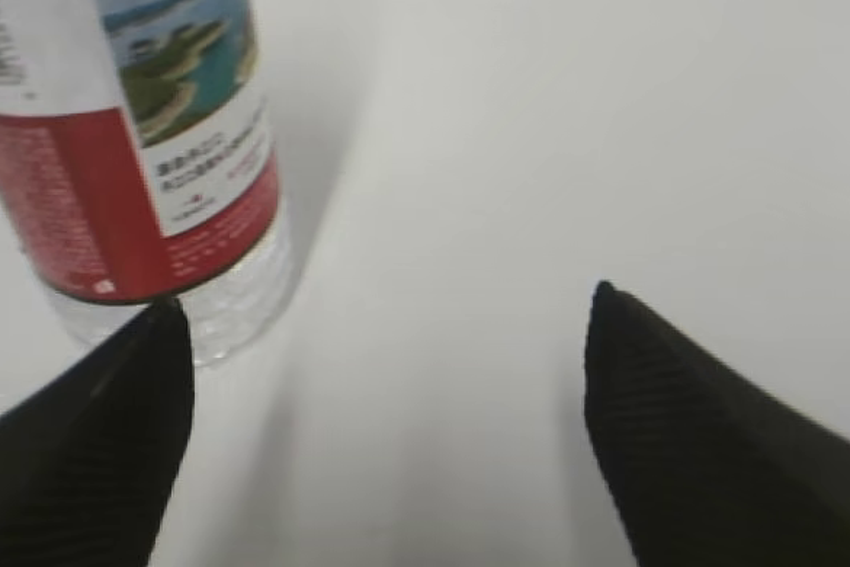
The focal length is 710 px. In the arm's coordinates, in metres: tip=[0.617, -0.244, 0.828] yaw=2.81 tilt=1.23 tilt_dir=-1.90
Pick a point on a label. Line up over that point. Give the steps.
Label: pixel (118, 101)
Spot straight below the gripper: (392, 491)
Gap right in the image ≈ -0.047 m
Gap up in the image ≈ 0.035 m
Image right, in the arm's axes = (cos(yaw), sin(yaw)) = (cos(2.81), sin(2.81)) = (-0.946, 0.326)
Image up, in the arm's axes = (-sin(yaw), cos(yaw)) = (-0.326, -0.946)
Move = gap right × image right + gap up × image up = -0.047 × (-0.946, 0.326) + 0.035 × (-0.326, -0.946) = (0.033, -0.048) m
Goal = tip + move = (0.617, -0.244) + (0.033, -0.048) = (0.650, -0.292) m
Distance to move = √(0.033² + (-0.048)²) = 0.058 m
Lined up before moving (within 0.02 m)? 0.058 ≥ 0.02, so no
